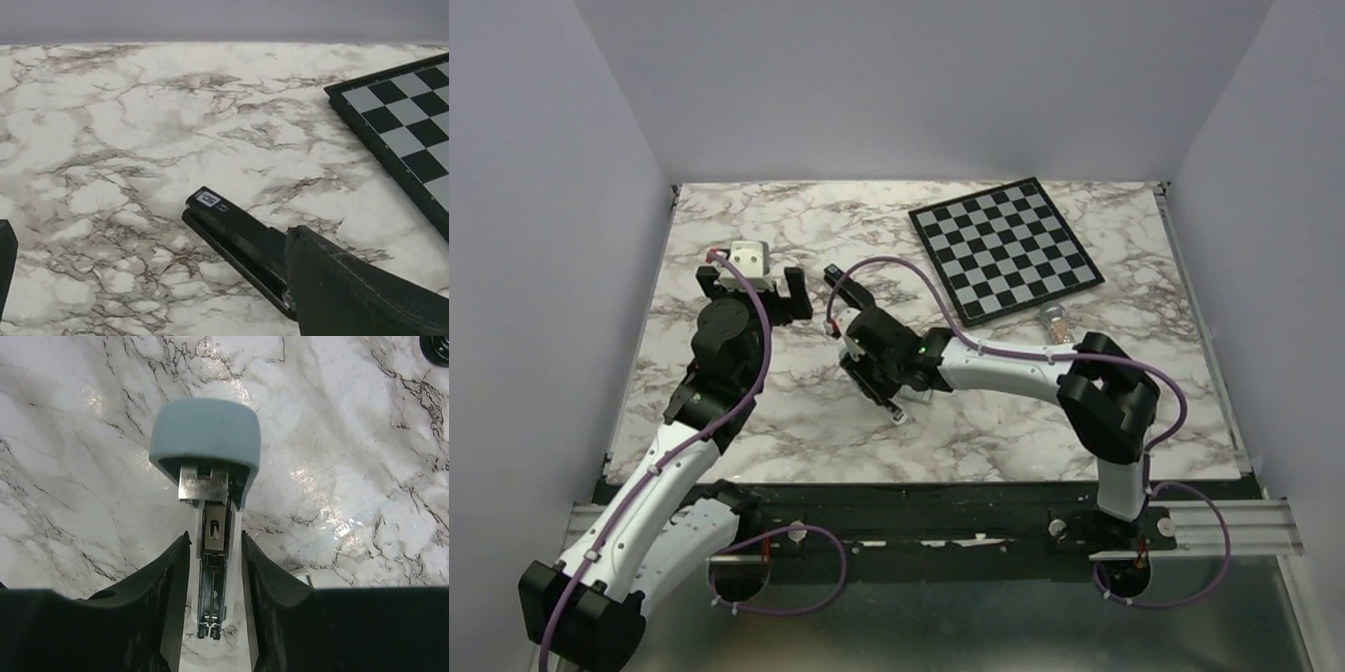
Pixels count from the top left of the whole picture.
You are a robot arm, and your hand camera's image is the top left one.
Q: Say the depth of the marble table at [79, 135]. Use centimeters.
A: 52.4 centimeters
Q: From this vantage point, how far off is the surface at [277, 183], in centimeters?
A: 51.2 centimeters
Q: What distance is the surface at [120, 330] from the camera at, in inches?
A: 15.5 inches
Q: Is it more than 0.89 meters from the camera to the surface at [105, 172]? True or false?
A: False
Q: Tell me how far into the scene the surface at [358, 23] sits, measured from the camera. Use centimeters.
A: 67.0 centimeters
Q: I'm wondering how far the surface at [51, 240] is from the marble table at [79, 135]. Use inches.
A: 5.3 inches
